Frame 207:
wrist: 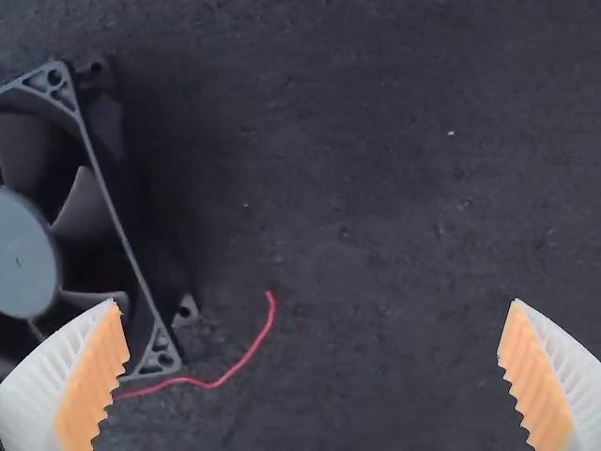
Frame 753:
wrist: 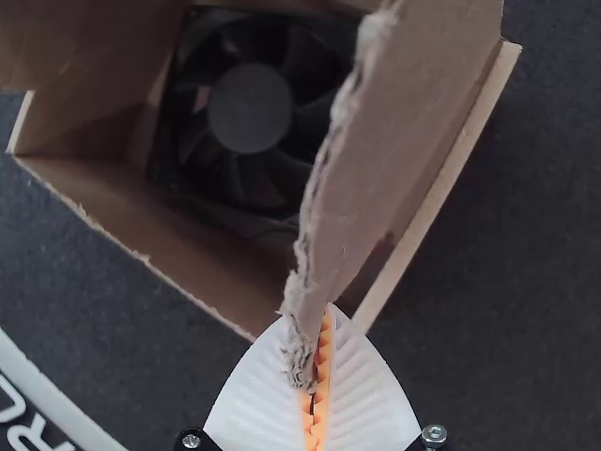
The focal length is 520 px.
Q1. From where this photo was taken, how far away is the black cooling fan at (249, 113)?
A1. Approximately 9.0 inches

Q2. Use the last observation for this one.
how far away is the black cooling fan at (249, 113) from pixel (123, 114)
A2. Approximately 3.2 inches

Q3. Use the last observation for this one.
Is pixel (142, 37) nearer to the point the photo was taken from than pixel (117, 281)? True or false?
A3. True

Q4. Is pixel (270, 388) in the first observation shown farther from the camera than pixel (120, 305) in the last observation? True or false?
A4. False

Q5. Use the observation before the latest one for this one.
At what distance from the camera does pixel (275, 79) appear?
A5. Approximately 5.6 inches

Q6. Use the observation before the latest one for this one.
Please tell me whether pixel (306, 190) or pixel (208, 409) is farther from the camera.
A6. Pixel (208, 409)

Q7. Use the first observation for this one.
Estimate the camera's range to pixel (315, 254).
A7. Approximately 6.3 inches

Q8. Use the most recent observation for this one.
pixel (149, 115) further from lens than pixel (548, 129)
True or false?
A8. True

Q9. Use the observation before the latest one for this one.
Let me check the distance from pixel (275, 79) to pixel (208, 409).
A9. Approximately 4.7 inches

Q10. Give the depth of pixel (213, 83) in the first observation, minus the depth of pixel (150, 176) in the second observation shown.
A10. -4.4 inches

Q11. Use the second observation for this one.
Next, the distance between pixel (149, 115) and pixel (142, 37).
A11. Approximately 1.9 inches

